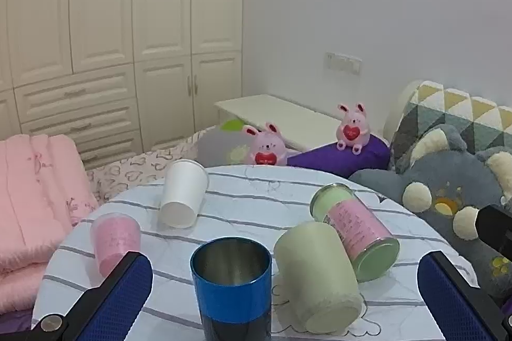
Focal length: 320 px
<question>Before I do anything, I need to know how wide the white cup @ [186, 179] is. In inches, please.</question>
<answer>Looks like 2.4in.</answer>
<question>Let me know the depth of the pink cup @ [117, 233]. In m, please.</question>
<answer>0.338m or so.</answer>
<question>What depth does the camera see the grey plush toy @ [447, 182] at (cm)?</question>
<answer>It's roughly 84.2cm from the lens.</answer>
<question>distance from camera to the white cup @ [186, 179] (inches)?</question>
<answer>Roughly 18.0in.</answer>
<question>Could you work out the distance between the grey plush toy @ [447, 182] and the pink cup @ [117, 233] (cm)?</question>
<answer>My estimate is 83.9cm.</answer>
